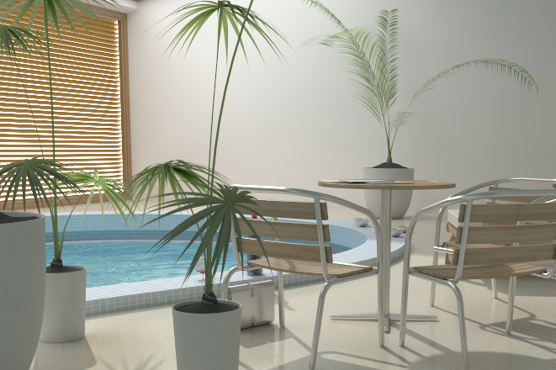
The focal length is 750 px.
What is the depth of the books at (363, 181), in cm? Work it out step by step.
Edges: (338, 181), (394, 181)
Real span: about 27.9 cm
Apparent span = 394 - 338 = 56 px
Distance from the camera = focal length * real span / apparent span = 750 * 27.9 / 56 = 373.7 cm
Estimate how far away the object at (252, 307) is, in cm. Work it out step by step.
Edges: (249, 282), (249, 327)
Real span: about 22.3 cm
Apparent span = 327 - 282 = 45 px
Distance from the camera = focal length * real span / apparent span = 750 * 22.3 / 45 = 371.7 cm
